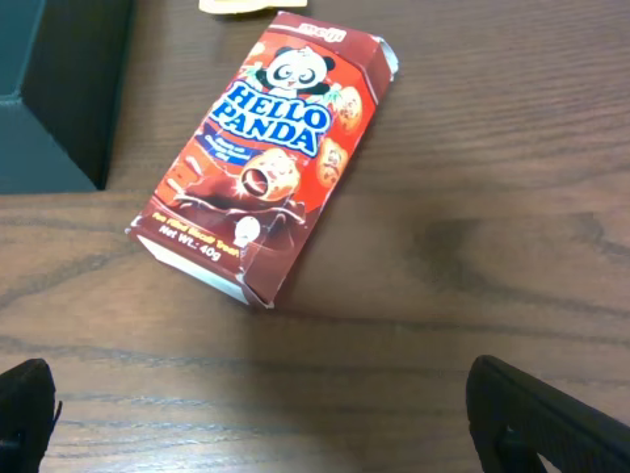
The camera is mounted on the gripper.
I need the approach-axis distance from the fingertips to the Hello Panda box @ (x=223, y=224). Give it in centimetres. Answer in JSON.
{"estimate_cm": 9.1}
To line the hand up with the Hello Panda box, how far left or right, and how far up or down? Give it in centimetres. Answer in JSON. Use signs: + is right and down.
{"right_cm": -1.3, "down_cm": -0.2}
